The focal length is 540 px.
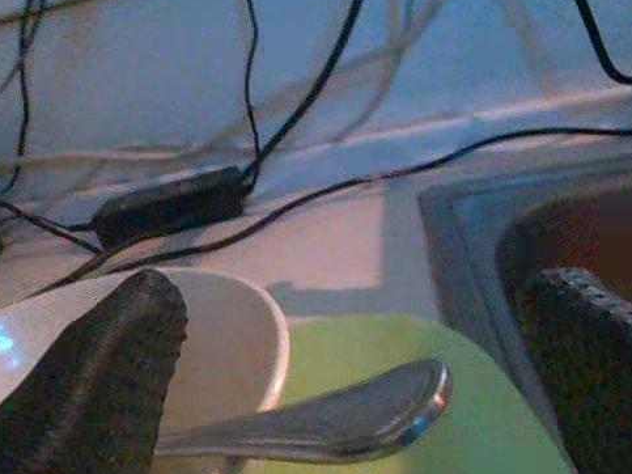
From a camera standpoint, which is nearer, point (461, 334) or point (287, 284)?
point (461, 334)

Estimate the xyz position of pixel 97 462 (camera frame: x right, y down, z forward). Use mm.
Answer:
(-28, 29, 65)

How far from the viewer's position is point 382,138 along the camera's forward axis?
1.496 feet

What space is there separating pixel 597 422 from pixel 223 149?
1.394ft

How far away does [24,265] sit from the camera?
1.523ft

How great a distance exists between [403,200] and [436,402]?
0.34 metres

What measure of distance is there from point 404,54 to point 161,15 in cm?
19.6

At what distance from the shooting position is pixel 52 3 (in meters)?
0.43

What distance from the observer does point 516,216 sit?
1.154 ft

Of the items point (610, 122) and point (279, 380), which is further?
point (610, 122)

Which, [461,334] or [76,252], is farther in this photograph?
[76,252]

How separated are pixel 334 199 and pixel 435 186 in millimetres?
81

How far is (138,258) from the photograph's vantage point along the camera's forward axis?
416 mm

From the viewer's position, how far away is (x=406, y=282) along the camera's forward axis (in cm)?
30.1

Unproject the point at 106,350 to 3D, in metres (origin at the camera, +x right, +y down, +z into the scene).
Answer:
(-0.029, 0.016, 0.071)

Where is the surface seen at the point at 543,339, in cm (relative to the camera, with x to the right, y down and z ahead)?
(4.0, 1.8, 9.3)

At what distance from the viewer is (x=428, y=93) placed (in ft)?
1.45

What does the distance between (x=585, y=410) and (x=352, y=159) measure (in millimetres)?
392

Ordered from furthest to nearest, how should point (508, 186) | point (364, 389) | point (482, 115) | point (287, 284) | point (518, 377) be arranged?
point (482, 115), point (508, 186), point (287, 284), point (518, 377), point (364, 389)

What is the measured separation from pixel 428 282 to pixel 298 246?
11.0 cm

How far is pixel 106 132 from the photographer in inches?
18.87

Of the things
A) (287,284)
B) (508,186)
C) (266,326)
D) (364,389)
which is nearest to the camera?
(364,389)

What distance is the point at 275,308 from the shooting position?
0.515 feet
